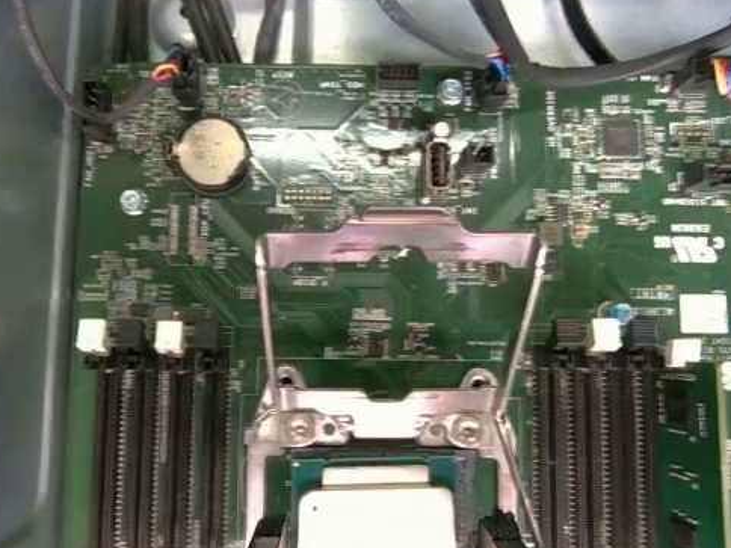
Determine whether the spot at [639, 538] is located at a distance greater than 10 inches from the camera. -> no
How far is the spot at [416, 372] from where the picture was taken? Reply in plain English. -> Estimated at 6.8 inches.
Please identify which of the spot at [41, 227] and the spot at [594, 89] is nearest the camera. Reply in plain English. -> The spot at [41, 227], by the look of it.
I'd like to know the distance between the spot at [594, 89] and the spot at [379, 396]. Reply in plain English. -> My estimate is 4.5 inches.
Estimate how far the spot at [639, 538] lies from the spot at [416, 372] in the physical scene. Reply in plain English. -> It comes to 3.0 inches.
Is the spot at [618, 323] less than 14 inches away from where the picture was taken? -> yes
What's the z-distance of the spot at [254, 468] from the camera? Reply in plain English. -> About 6.5 inches.
